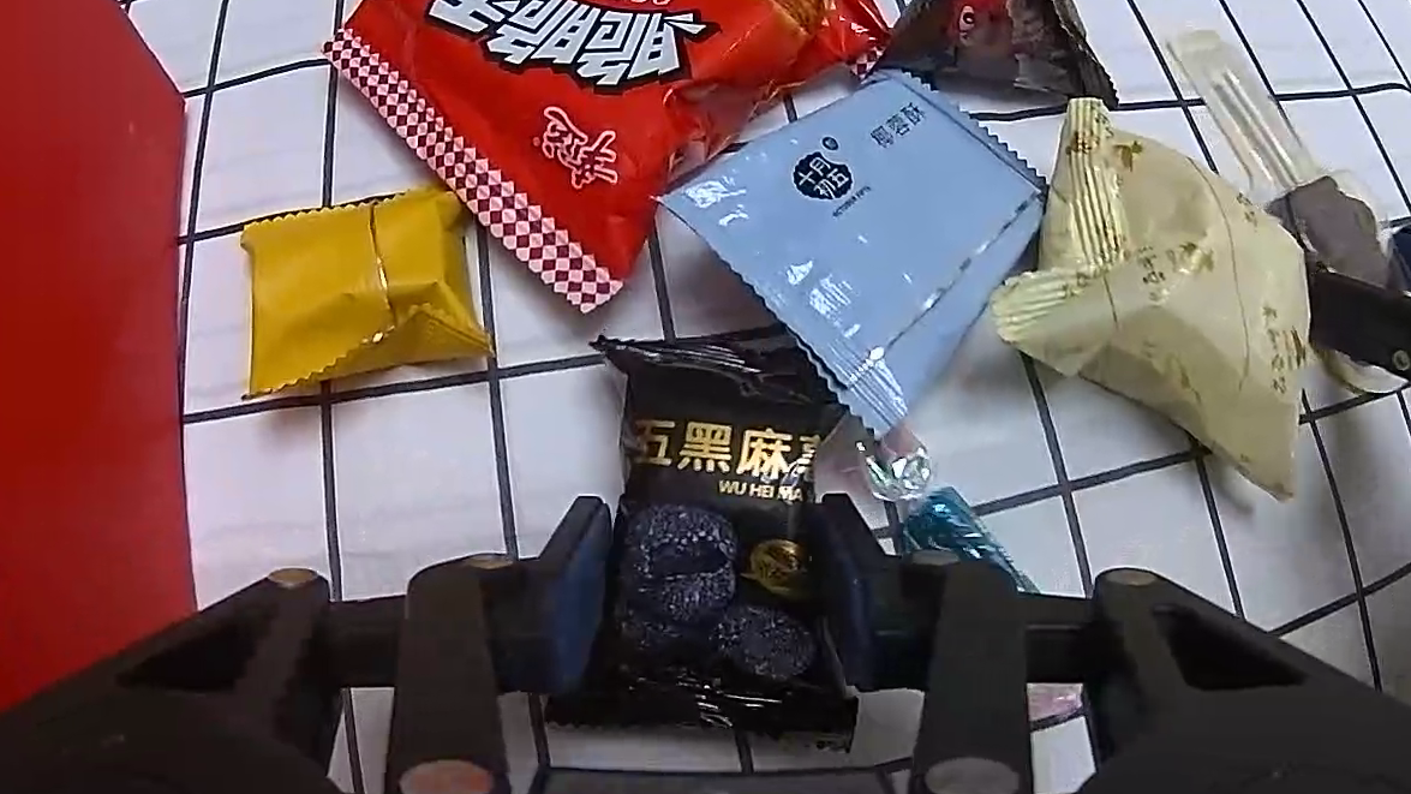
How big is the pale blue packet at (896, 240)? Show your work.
Actual span ~ 5.4 cm
Edge pixels: (792, 124), (971, 324)
Span in the image = sqrt((971 - 792)**2 + (324 - 124)**2) = 268 px
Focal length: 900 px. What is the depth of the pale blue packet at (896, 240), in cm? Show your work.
Distance = focal length * actual span / span in the image = 900 * 5.4 / 268 = 18.1 cm
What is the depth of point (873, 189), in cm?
17.8
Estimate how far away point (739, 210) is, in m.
0.17
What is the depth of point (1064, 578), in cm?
17.4
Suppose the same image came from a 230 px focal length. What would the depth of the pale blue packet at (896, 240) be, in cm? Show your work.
Distance = focal length * actual span / span in the image = 230 * 5.4 / 268 = 4.6 cm
